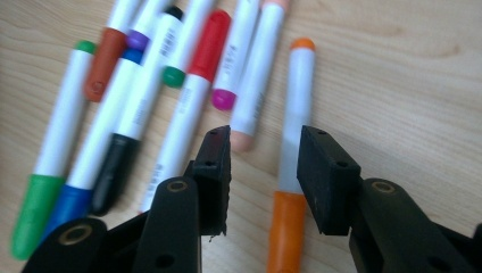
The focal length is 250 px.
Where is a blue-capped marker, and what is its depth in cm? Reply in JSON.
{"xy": [71, 208], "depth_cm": 13.8}
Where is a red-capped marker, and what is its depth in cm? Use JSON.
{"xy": [201, 71], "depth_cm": 14.5}
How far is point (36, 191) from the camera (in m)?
0.142
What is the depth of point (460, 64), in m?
0.142
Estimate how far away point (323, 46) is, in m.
0.155
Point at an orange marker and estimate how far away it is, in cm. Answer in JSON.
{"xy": [113, 44], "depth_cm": 15.6}
